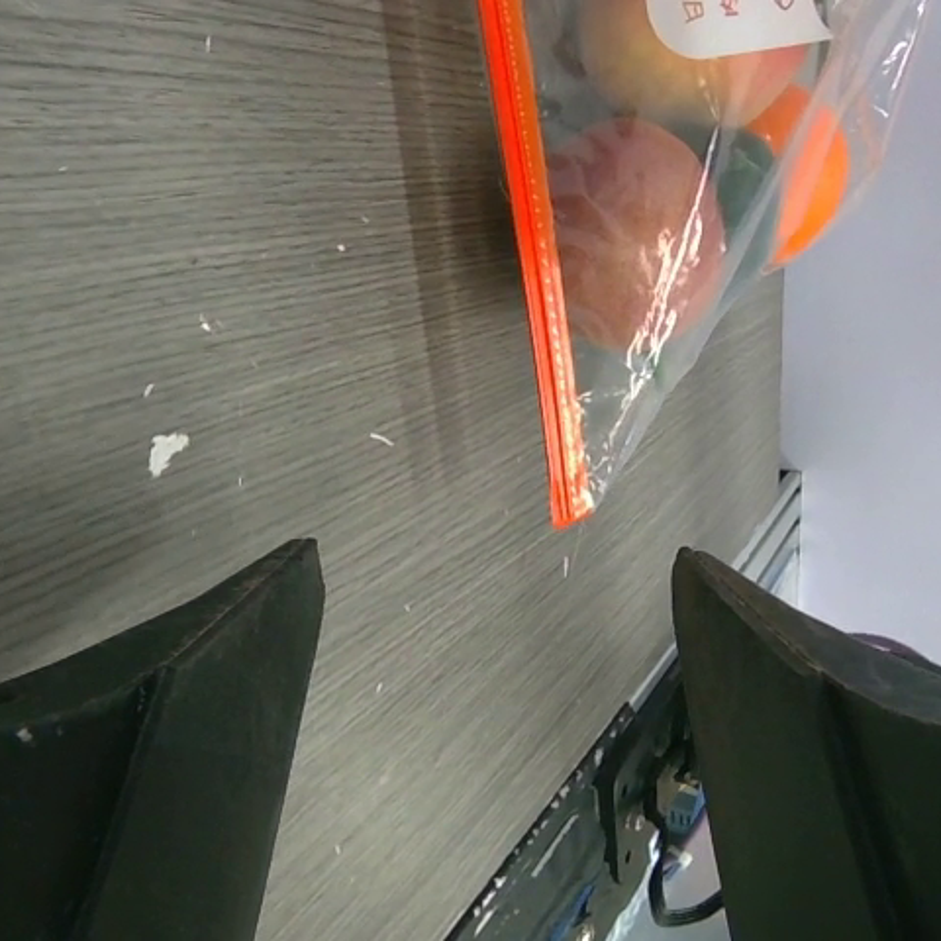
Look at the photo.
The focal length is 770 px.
### Say whether the bag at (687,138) is less than 10 inches from the pincer tips. Yes or no?
Yes

### I need the distance from the fingertips to the red-orange zip strip. Answer in inches. Digits only.
4.8

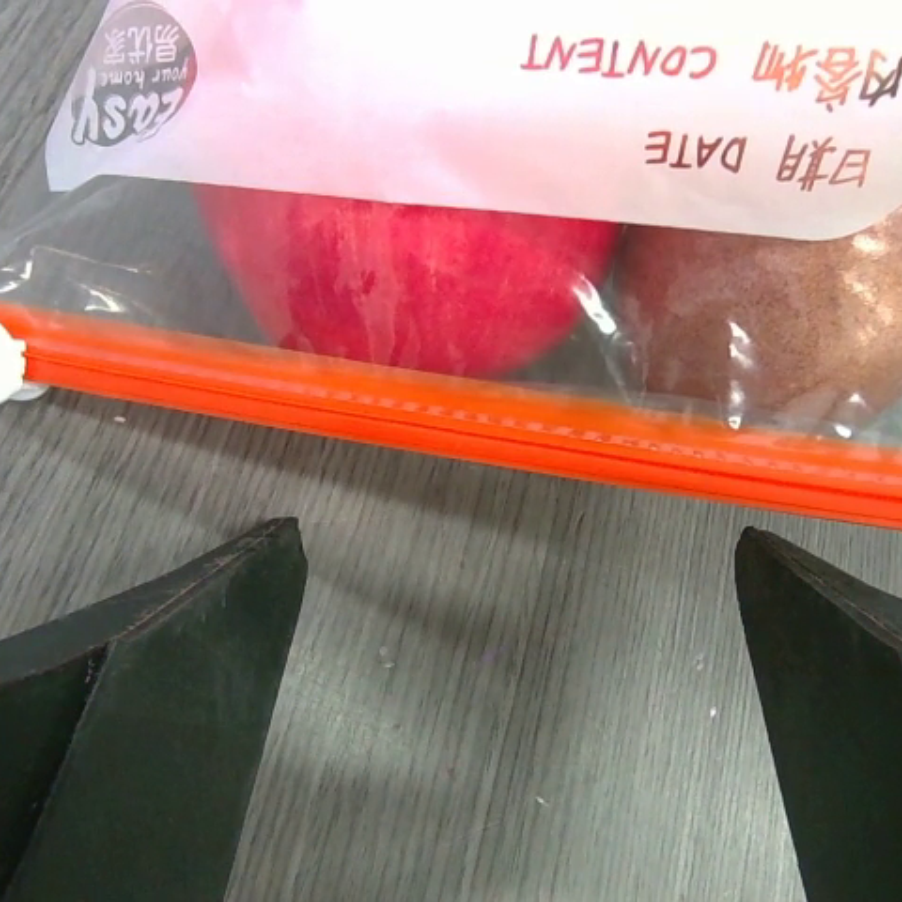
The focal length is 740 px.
### Say whether the white label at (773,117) is less than 8.8 inches from the pincer tips. Yes or no?
Yes

### I need the distance from the fingertips to the bag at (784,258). Answer in inches. Digits only.
2.9

